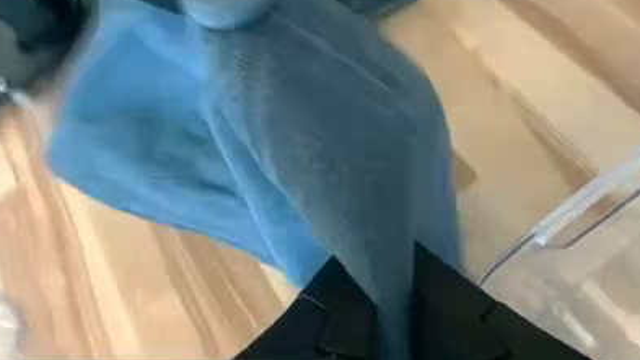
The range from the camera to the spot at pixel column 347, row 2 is 14.3 in.
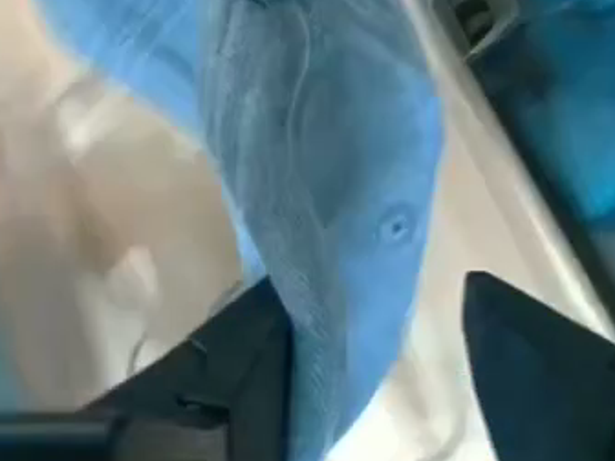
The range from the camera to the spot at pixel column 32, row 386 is 9.6 in.
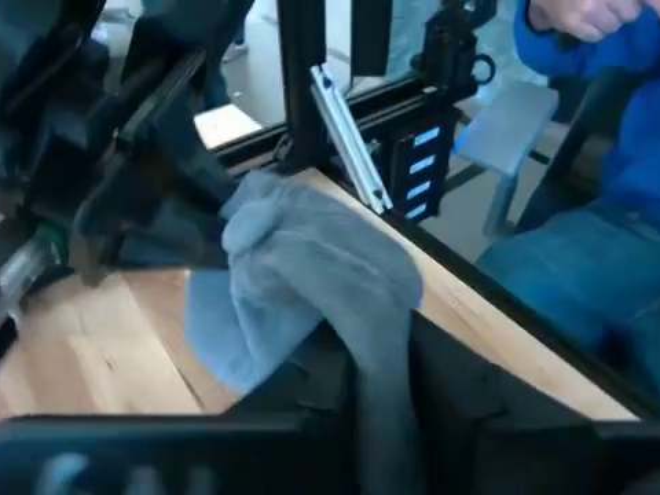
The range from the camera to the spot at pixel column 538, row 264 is 24.4 in.
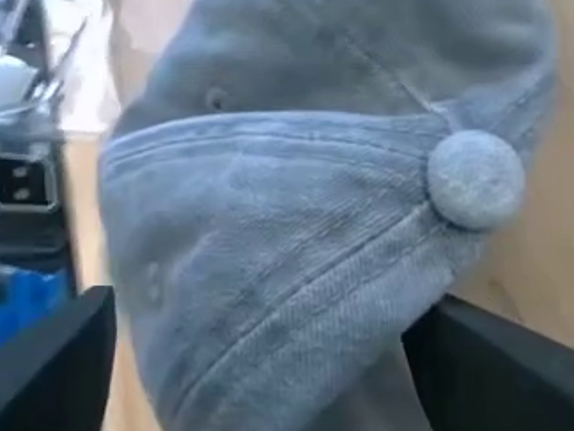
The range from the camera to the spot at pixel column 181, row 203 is 4.3 in.
